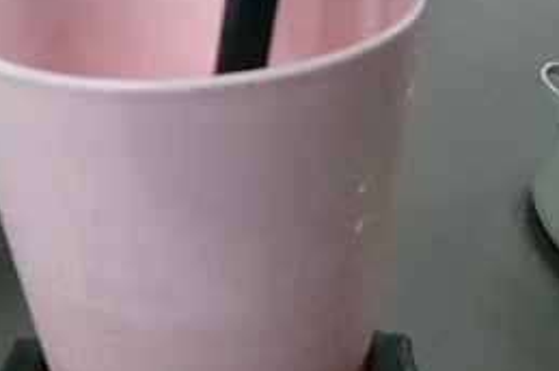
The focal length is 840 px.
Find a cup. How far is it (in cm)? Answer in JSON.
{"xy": [199, 216], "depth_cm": 10.2}
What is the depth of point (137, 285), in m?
0.109
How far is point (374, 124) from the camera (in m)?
0.109
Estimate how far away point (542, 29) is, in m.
1.115
